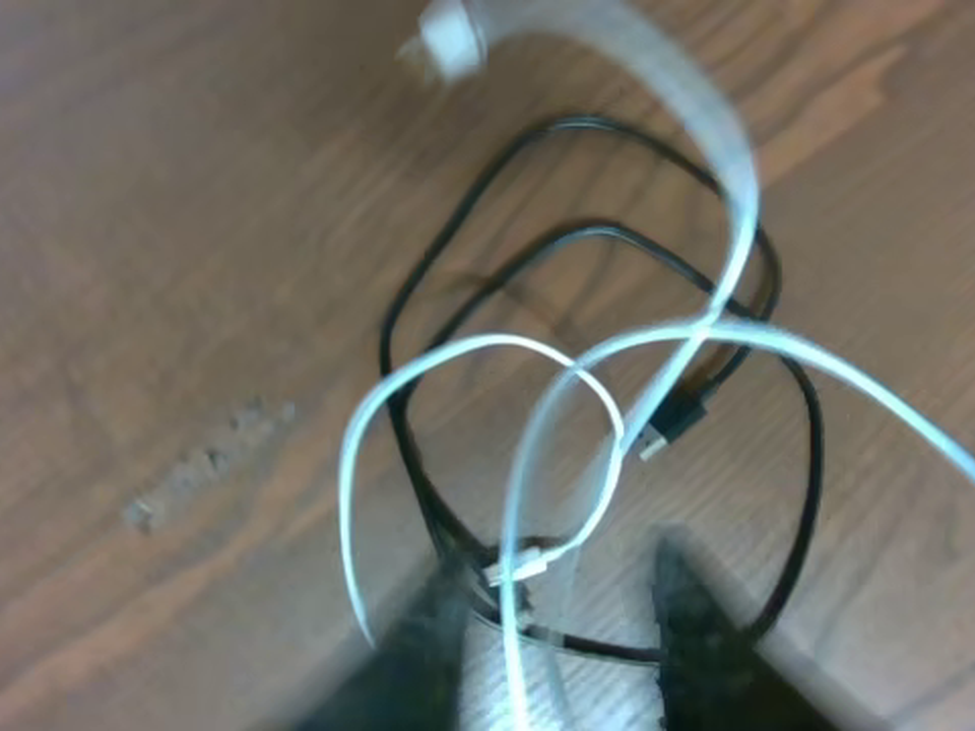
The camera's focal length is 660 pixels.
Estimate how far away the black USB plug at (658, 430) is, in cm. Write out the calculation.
Actual size ≈ 3.4 cm
Opposite edges: (638, 452), (695, 394)
Size in pixels = √((695 − 638)² + (452 − 394)²) = 81 px
Distance from the camera = focal length × actual size ÷ size in pixels = 660 × 3.4 ÷ 81 = 27.7 cm
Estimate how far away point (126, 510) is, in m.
0.27
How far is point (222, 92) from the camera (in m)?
0.27
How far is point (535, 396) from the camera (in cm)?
27.6
